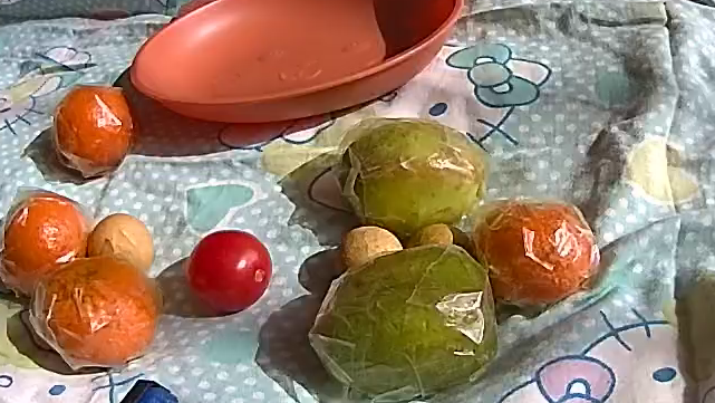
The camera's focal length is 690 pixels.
The physical width of the larger comes out to 5.3 cm.
